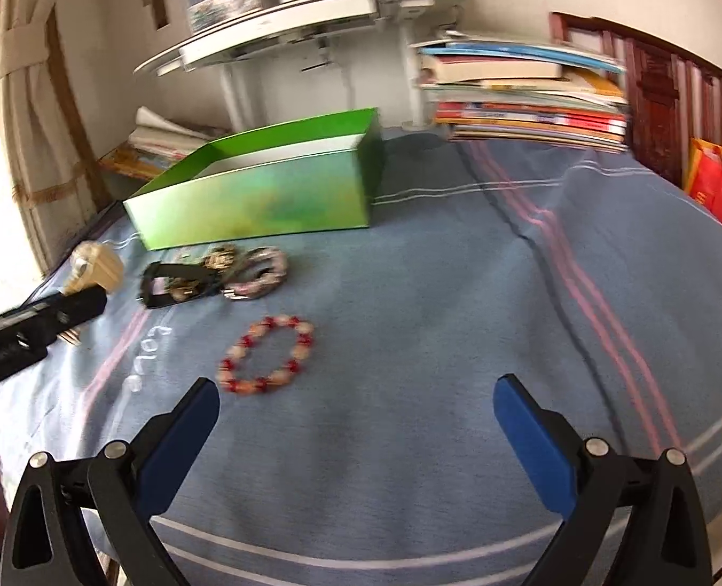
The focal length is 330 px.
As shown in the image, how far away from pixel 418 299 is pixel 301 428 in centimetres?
10.7

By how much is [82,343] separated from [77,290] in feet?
0.503

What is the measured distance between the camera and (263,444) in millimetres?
146

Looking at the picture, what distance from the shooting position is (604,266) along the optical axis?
19.5 cm

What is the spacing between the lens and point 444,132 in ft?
1.461

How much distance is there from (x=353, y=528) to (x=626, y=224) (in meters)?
0.317

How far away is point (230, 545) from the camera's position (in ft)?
0.345

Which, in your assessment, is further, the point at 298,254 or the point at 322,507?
the point at 298,254

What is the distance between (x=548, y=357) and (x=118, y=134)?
85.2 centimetres

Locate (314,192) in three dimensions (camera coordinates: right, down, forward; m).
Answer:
(-0.039, -0.085, 0.267)

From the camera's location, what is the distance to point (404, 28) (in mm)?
431

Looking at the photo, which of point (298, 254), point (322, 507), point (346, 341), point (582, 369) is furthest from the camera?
point (298, 254)

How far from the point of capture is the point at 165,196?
28.6 cm

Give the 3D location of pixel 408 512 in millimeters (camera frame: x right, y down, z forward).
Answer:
(19, 90, 112)

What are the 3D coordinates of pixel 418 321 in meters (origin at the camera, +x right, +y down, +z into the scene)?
(0.034, 0.017, 0.193)

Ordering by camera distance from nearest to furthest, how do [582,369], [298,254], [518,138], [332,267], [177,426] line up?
[177,426] < [582,369] < [332,267] < [298,254] < [518,138]

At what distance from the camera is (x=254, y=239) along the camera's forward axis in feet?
1.013

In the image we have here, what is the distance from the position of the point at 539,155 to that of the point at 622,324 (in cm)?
29.1

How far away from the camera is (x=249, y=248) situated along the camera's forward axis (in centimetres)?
29.8

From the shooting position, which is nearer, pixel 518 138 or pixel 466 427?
pixel 466 427

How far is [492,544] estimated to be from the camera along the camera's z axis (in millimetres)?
93

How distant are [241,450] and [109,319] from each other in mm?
219

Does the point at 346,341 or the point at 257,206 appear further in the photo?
the point at 257,206
